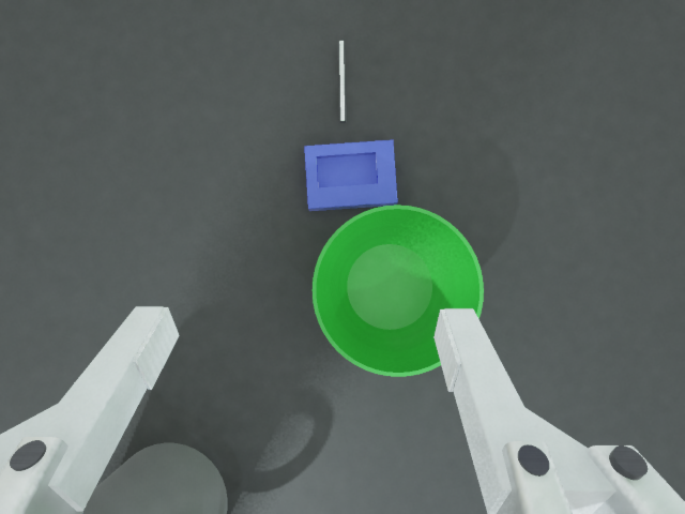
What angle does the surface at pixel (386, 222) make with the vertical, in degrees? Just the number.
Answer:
24
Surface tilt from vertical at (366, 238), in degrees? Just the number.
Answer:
33
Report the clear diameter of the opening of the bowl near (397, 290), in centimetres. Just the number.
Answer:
9
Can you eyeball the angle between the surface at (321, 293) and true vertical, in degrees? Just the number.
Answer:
16
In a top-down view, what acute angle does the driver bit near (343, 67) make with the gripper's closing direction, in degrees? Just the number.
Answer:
89
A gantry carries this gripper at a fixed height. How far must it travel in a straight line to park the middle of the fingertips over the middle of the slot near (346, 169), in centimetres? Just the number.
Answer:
8
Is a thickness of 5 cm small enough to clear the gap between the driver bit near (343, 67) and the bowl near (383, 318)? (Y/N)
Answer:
Y
